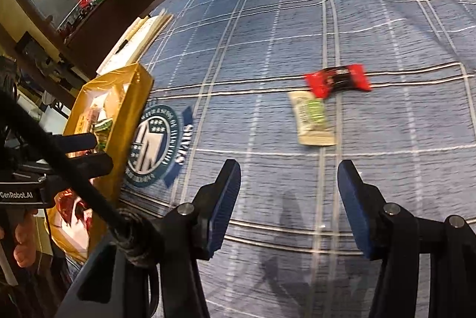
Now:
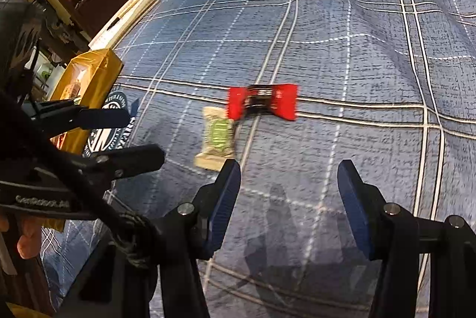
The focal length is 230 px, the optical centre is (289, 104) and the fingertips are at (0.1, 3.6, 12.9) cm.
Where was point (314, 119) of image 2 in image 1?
[386, 87]
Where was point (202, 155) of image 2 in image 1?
[305, 133]
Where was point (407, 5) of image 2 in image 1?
out of view
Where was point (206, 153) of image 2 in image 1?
[309, 130]
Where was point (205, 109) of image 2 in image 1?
[291, 94]
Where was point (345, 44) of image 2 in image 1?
[387, 28]
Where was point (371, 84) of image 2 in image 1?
[418, 54]
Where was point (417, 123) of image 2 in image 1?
[458, 76]
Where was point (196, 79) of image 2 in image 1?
[257, 75]
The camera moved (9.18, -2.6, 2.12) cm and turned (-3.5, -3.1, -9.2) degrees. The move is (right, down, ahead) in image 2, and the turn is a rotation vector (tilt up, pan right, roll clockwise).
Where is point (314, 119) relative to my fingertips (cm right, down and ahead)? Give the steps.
In image 1: (386, 87)
Lens distortion: too large to triangulate
Depth ≈ 19.0 cm
Right of the camera = (x - centre x) · depth / focal length = (314 - 289) · 19.0 / 230 = 2.1 cm
Down from the camera = (y - centre y) · depth / focal length = (119 - 104) · 19.0 / 230 = 1.2 cm
Offset = (right, down, depth) - fingertips = (2.1, 1.2, 19.0) - (0.1, 3.6, 12.9) = (2.0, -2.4, 6.1) cm
If I closed now, would that point be between the fingertips? no
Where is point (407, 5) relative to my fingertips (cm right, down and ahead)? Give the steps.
In image 1: out of view, so can't triangulate
Depth ≈ 23.9 cm
Right of the camera ≈ 14.8 cm
Down from the camera ≈ -12.4 cm
Offset = (right, down, depth) - fingertips = (14.8, -12.4, 23.9) - (0.1, 3.6, 12.9) = (14.7, -16.0, 11.0) cm
If I closed now, would that point be between the fingertips? no
